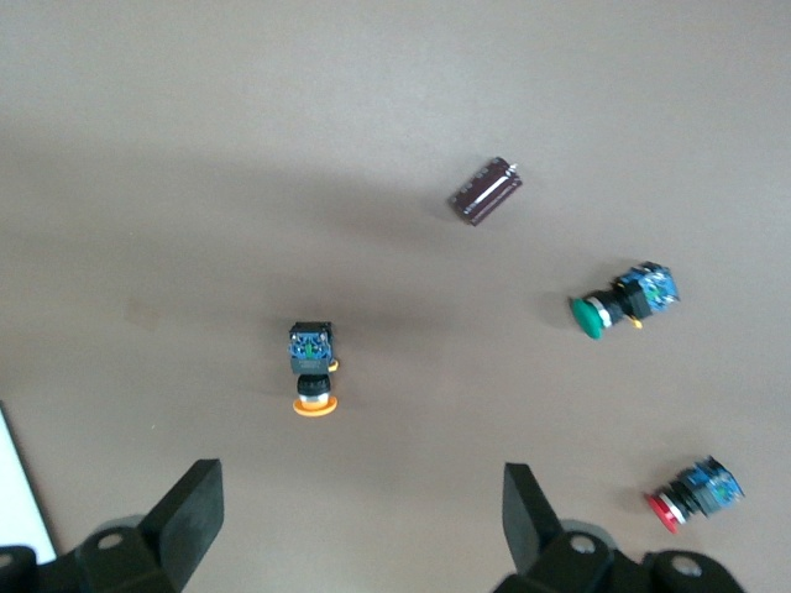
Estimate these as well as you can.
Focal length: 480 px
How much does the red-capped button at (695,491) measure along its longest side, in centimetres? Somewhere around 7.7 centimetres.
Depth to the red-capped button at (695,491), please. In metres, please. I'd say 0.452 metres.
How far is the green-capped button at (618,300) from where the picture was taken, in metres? Around 0.401 metres.
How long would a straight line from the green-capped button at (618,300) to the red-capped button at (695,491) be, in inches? Just about 8.4 inches.
